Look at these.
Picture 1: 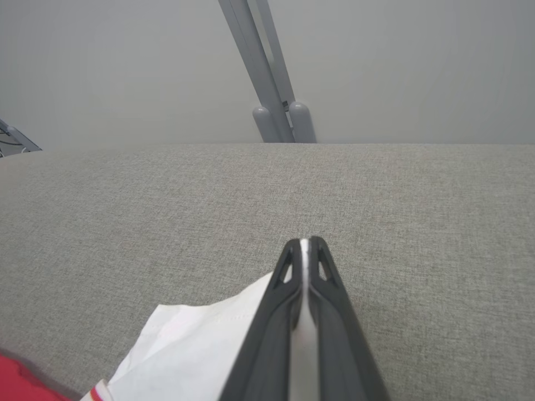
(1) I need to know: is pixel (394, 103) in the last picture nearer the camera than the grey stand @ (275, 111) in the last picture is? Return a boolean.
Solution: true
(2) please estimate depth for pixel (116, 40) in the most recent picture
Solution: 55.5 cm
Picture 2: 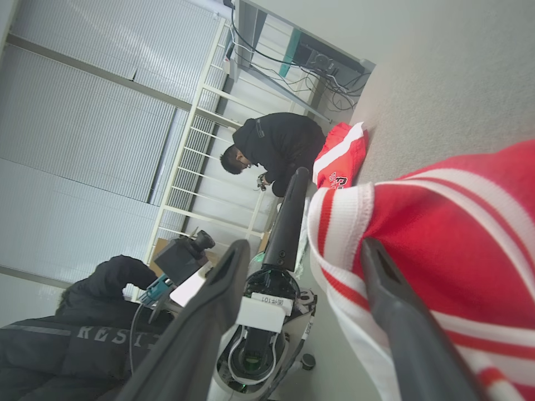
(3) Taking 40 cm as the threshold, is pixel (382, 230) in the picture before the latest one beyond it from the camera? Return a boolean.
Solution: false
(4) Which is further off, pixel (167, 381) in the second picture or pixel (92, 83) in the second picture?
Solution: pixel (92, 83) in the second picture
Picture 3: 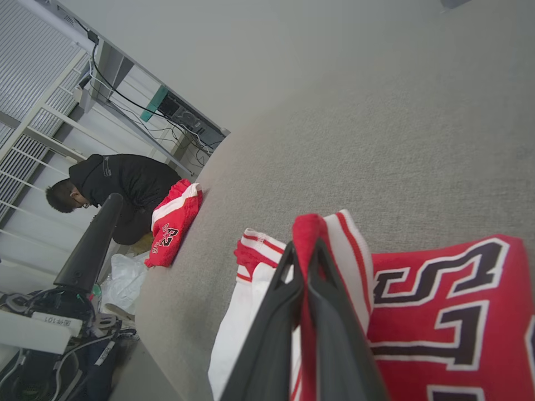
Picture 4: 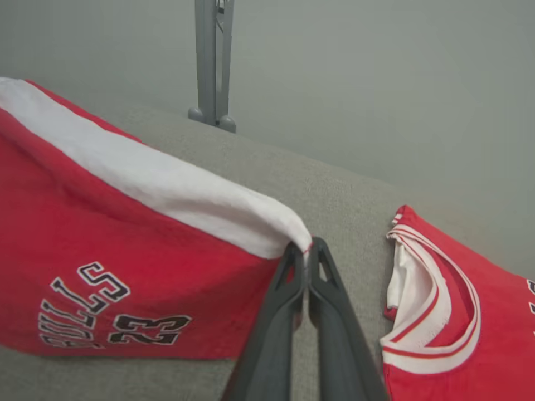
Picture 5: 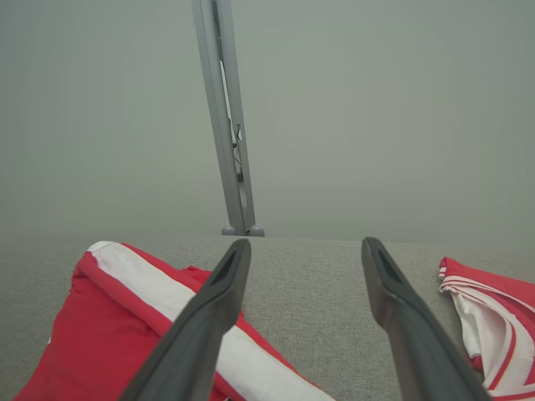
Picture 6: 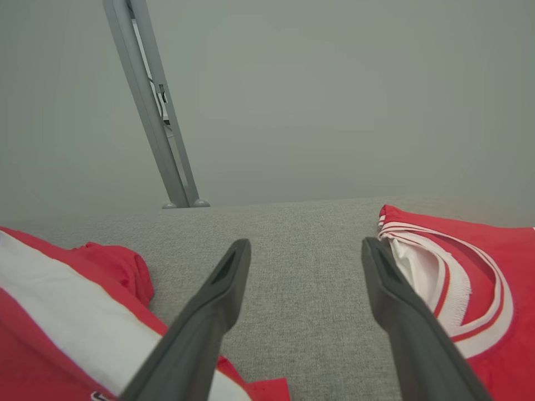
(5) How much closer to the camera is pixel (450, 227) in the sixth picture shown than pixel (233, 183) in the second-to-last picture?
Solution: 47.5 cm
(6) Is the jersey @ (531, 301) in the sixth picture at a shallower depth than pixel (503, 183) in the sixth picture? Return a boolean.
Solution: true
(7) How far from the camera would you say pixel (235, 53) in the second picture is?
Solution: 161.0 cm
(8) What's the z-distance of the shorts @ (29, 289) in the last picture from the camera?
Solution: 15.3 cm
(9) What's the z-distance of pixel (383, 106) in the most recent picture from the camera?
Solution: 55.5 cm
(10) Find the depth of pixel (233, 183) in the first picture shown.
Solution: 24.2 cm
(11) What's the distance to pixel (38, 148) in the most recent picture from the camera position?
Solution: 68.1 cm
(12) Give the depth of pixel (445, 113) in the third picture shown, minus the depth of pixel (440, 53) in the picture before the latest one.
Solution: -31.1 cm
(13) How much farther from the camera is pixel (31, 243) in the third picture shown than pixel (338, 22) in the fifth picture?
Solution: 185.2 cm
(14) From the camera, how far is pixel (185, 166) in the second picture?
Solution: 282.7 cm
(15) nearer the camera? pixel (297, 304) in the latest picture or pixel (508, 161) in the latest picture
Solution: pixel (297, 304) in the latest picture
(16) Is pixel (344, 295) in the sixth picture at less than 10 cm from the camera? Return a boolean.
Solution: false
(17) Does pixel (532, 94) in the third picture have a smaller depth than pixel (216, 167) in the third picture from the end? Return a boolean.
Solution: true
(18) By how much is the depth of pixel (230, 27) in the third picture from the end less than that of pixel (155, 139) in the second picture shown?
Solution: 219.0 cm
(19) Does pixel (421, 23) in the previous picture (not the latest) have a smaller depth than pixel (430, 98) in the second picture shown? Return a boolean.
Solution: false
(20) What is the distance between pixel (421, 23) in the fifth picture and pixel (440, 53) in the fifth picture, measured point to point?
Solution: 6.4 cm
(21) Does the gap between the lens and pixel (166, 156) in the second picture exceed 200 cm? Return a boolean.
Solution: true
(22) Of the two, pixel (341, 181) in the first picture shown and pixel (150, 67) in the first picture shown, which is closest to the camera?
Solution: pixel (341, 181) in the first picture shown
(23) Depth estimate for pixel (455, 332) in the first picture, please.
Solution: 11.5 cm
